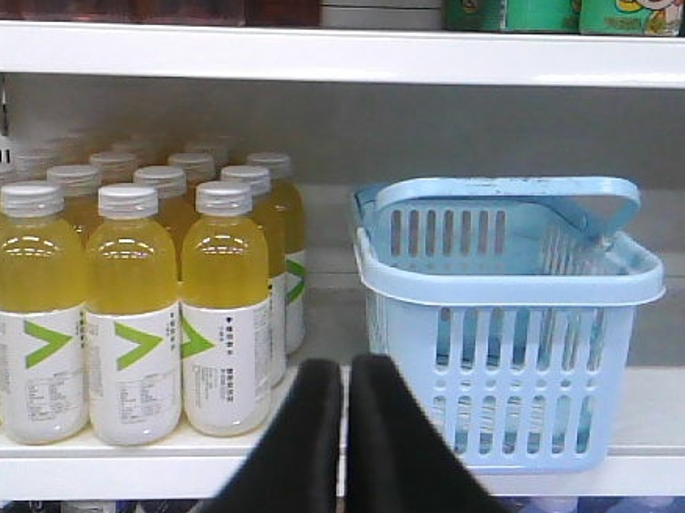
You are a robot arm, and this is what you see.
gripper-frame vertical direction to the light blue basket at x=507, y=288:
down
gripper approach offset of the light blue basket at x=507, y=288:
31.7 centimetres
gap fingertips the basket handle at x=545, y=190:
38.6 centimetres
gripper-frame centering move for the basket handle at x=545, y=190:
right by 13.0 centimetres, down by 8.9 centimetres
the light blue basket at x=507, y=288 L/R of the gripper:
right
